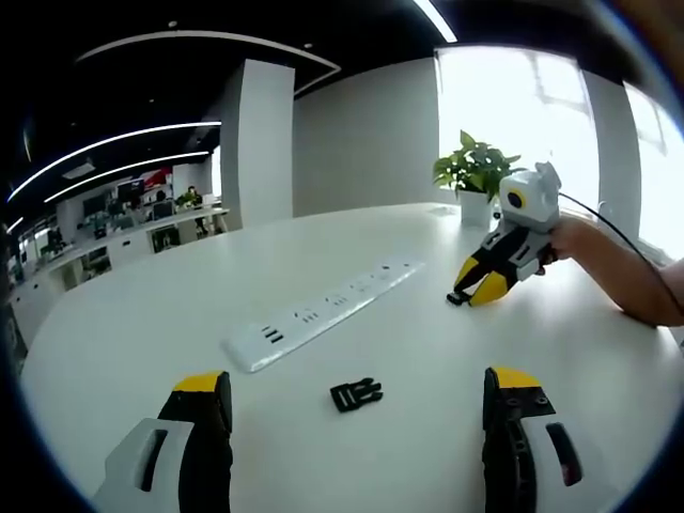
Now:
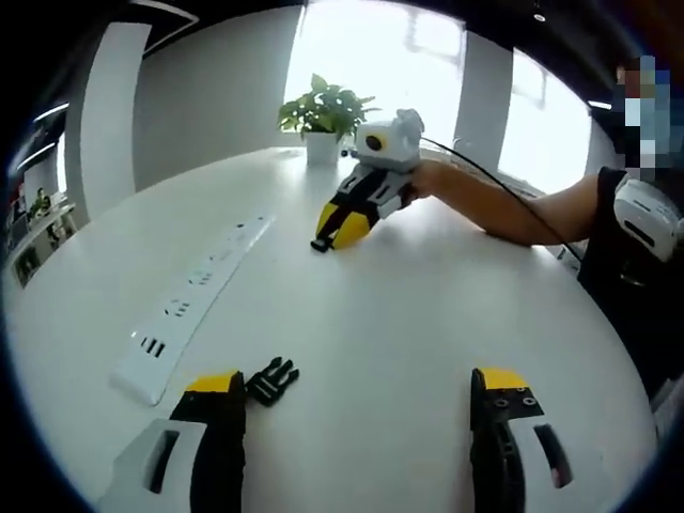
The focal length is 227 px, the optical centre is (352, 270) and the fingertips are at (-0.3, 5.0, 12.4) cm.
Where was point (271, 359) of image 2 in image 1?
[364, 378]
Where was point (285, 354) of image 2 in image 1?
[378, 378]
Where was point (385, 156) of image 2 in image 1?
[525, 214]
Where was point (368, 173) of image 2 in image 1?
[510, 230]
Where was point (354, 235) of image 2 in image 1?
[491, 295]
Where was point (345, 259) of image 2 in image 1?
[479, 317]
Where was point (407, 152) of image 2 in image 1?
[546, 210]
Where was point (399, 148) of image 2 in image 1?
[538, 205]
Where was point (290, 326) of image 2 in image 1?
[399, 358]
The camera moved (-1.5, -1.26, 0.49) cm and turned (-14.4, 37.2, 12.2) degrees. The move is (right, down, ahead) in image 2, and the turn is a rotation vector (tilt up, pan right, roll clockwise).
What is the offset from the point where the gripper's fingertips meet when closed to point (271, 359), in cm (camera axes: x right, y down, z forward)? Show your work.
Match in image 1: (364, 378)
Lens distortion: too large to triangulate
Depth by eye: about 13.5 cm
Right of the camera: about -5.3 cm
Down from the camera: about 5.9 cm
Offset = (right, down, depth) - fingertips = (-5.3, 5.9, 13.5) - (-0.3, 5.0, 12.4) = (-5.0, 0.9, 1.1) cm
Is that point where the fingertips would close? no
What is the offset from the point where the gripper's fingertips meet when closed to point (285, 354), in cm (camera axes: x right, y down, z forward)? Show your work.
Match in image 1: (378, 378)
Lens distortion: too large to triangulate
Depth by eye: about 14.1 cm
Right of the camera: about -4.5 cm
Down from the camera: about 5.7 cm
Offset = (right, down, depth) - fingertips = (-4.5, 5.7, 14.1) - (-0.3, 5.0, 12.4) = (-4.2, 0.7, 1.7) cm
Is that point where the fingertips would close? no
